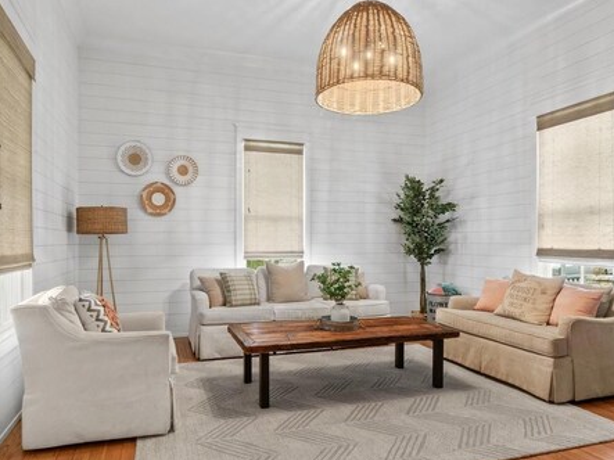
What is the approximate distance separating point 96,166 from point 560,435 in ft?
15.9

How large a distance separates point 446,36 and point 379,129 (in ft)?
4.69

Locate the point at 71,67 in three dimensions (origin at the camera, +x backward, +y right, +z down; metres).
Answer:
(-4.48, -2.47, -1.70)

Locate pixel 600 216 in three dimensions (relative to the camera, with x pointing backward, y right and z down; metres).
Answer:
(-4.13, 2.54, -0.10)

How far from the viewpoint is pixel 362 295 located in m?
5.22

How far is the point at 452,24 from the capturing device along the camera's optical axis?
485 cm

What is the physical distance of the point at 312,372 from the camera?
12.7ft

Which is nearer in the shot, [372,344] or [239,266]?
[372,344]

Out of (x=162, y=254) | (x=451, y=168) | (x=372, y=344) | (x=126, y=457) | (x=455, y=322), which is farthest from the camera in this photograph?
(x=451, y=168)

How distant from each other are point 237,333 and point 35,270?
1.58 m

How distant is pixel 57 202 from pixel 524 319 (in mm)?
4188

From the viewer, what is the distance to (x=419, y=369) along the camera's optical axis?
400cm

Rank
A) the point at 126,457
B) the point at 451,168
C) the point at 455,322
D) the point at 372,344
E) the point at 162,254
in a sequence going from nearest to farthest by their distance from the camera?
the point at 126,457 < the point at 372,344 < the point at 455,322 < the point at 162,254 < the point at 451,168

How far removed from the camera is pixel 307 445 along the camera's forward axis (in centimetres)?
246

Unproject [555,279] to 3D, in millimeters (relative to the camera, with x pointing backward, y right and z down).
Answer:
(-3912, 2063, 423)

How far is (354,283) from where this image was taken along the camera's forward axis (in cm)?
513

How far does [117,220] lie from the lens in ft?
13.9

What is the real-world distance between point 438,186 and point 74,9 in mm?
4628

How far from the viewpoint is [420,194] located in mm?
5903

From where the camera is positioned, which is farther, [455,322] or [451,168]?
[451,168]

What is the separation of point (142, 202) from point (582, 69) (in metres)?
4.59

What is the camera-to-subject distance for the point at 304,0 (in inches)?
168
